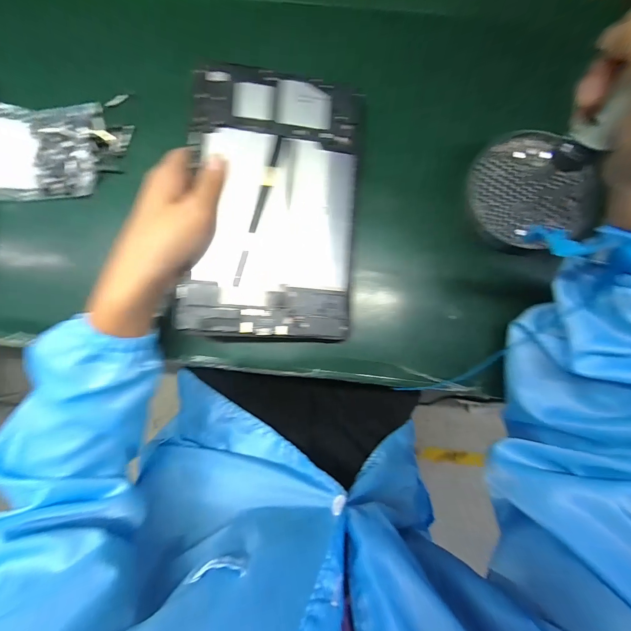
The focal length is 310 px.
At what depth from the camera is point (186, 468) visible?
40.4 centimetres

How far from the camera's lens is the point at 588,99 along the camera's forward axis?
0.179 metres

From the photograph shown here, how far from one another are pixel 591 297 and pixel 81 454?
413 millimetres

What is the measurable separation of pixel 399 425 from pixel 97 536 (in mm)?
385

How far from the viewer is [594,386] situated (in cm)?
23.1

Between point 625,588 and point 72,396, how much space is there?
0.396 meters

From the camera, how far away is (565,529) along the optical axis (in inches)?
8.80

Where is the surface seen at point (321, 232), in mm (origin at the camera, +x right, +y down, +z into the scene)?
(5, -76, 288)

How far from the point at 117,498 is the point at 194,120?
34.0cm

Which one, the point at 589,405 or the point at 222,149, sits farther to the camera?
the point at 222,149

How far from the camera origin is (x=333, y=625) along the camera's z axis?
0.191 meters

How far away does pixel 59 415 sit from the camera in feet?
0.790

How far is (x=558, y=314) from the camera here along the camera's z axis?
0.239 m

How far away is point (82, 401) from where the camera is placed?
0.797 feet

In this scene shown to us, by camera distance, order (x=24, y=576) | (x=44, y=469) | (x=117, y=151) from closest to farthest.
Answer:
(x=24, y=576)
(x=44, y=469)
(x=117, y=151)

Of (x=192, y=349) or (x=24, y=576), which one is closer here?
(x=24, y=576)

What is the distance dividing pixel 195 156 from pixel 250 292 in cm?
13.1

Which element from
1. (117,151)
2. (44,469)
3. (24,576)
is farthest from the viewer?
(117,151)

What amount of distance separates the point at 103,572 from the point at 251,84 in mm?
402

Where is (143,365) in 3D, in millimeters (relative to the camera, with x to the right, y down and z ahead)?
(-149, 43, 271)

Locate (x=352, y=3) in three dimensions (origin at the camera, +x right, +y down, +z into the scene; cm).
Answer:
(3.9, -33.5, 33.6)

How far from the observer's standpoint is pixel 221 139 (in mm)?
281

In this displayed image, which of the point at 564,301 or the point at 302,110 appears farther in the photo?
the point at 302,110
